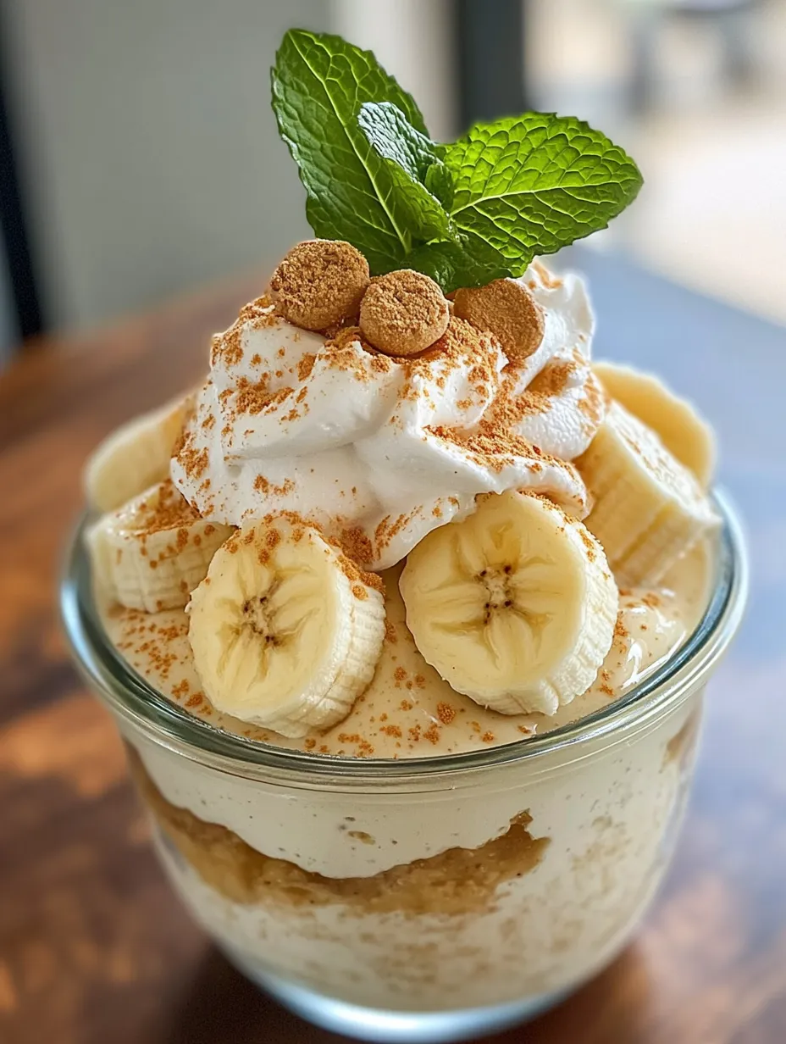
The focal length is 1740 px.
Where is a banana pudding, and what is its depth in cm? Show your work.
Position in the image: (412, 638)
Edge pixels: (406, 283), (422, 1008)
Span in the image = sqrt((422 - 406)**2 + (1008 - 283)**2) = 725 px
Actual span ~ 10.4 cm
Distance = focal length * actual span / span in the image = 1740 * 10.4 / 725 = 25.0 cm
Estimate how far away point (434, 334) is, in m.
0.248
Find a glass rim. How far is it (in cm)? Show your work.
Position in the image: (373, 772)
Edge pixels: (107, 698), (722, 652)
Span in the image = sqrt((722 - 107)**2 + (698 - 652)**2) = 617 px
Actual span ~ 8.7 cm
Distance = focal length * actual span / span in the image = 1740 * 8.7 / 617 = 24.5 cm
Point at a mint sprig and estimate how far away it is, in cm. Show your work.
Position in the image: (431, 180)
Edge pixels: (278, 120), (603, 226)
Span in the image = sqrt((603 - 278)**2 + (226 - 120)**2) = 342 px
Actual span ~ 5.2 cm
Distance = focal length * actual span / span in the image = 1740 * 5.2 / 342 = 26.5 cm
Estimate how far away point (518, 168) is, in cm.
26.6
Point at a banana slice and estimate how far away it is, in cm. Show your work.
Position in the image: (512, 603)
Edge pixels: (453, 524), (576, 696)
Span in the image = sqrt((576 - 453)**2 + (696 - 524)**2) = 211 px
Actual span ~ 2.9 cm
Distance = focal length * actual span / span in the image = 1740 * 2.9 / 211 = 23.9 cm
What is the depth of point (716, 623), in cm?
25.4
